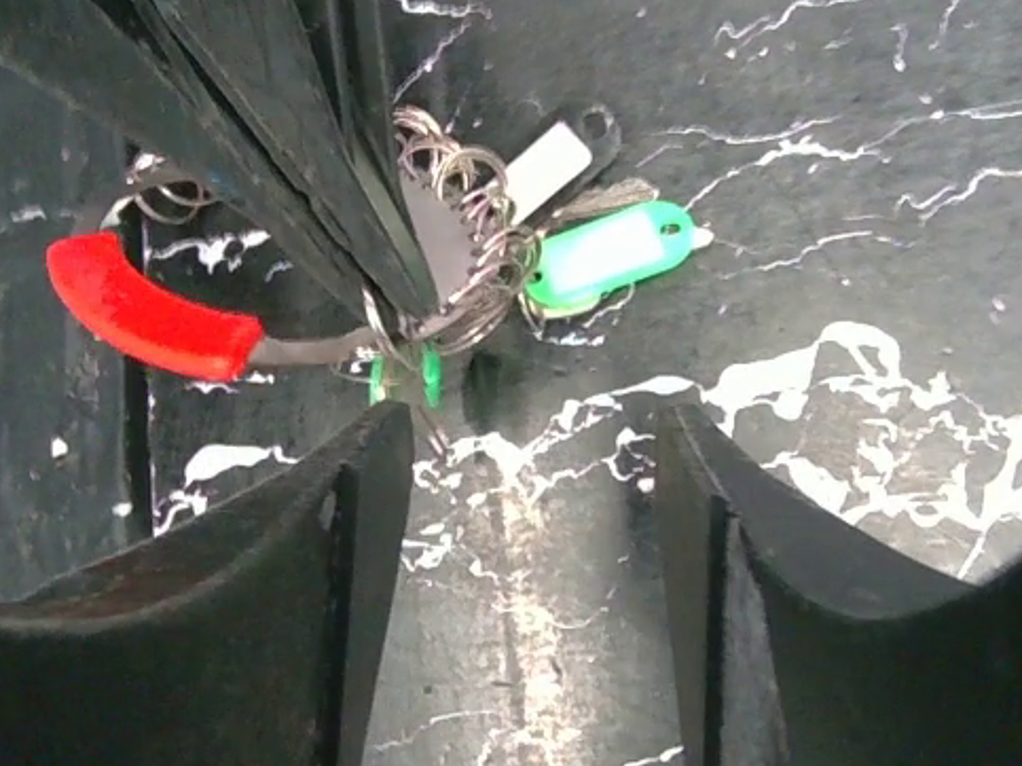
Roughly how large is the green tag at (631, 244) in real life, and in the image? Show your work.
Physical size ≈ 4.8 cm
Endpoints: (527, 289), (691, 219)
Size in pixels = √((691 - 527)² + (289 - 219)²) = 178 px
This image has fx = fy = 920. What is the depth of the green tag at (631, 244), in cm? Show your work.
Depth = focal length × physical size / size in pixels = 920 × 4.8 / 178 = 24.8 cm
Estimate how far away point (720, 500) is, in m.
0.10
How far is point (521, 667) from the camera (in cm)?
24.2
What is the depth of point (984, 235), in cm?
24.1
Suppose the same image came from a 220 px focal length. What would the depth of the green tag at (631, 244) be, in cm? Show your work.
Depth = focal length × physical size / size in pixels = 220 × 4.8 / 178 = 5.9 cm
